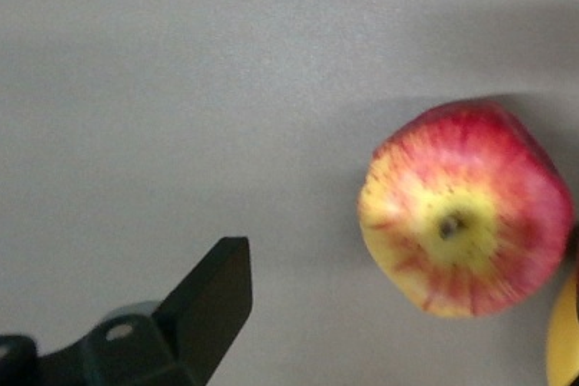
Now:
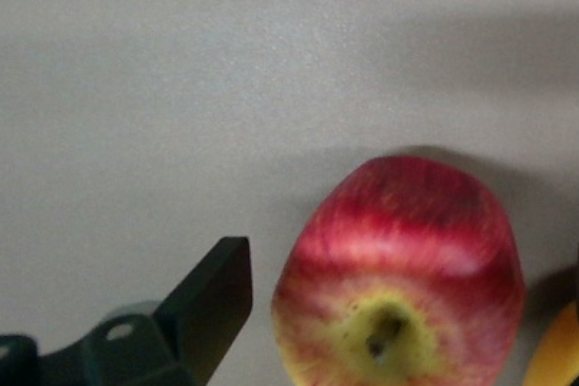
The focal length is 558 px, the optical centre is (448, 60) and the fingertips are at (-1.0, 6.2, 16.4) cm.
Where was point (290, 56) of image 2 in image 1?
[343, 37]
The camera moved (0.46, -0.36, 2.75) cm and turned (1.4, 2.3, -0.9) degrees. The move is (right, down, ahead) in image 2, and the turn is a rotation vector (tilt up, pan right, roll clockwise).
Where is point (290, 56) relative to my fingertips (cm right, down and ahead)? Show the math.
Same point in image 1: (343, 37)
Lens distortion: small
Corrected for the turn = (343, 37) rotated by (-1.4, -2.3, 0.9) degrees = (320, 49)
Shift in x = 320 - 290 = 30 px
Pixels from centre = 320 - 448 = -128 px
Depth = (focal length * move right - pixels from centre * move ahead) / shift = (558 * 0.46 - (-128) * 2.75) / 30 = (256.68 - (-352)) / 30 = 608.68 / 30 = 20.3 cm
Right of the camera = (x - centre x) * depth / focal length = (290 - 448) * 20.3 / 558 = -5.7 cm
Down from the camera = (y - centre y) * depth / focal length = (56 - 60) * 20.3 / 558 = -0.1 cm
Offset = (right, down, depth) - fingertips = (-5.7, -0.1, 20.3) - (-1.0, 6.2, 16.4) = (-4.7, -6.3, 3.9) cm
Between the fingers? no
